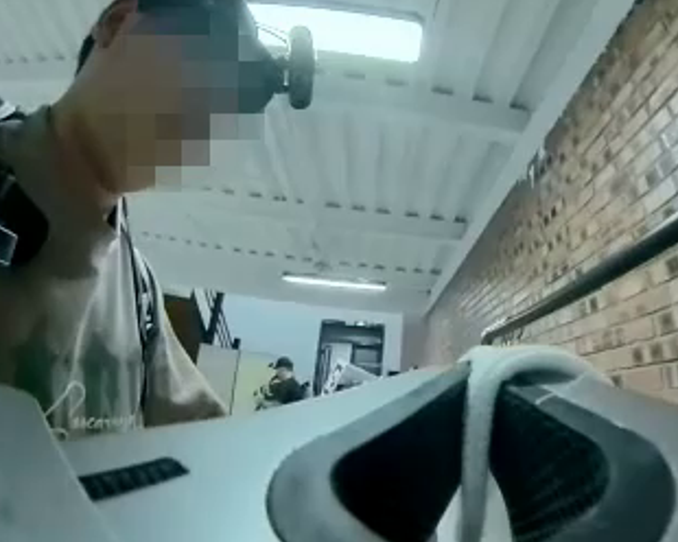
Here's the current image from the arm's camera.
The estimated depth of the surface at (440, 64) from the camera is 4.7 feet.
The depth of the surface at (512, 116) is 5.1 feet.
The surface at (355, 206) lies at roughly 10.0 feet from the camera.
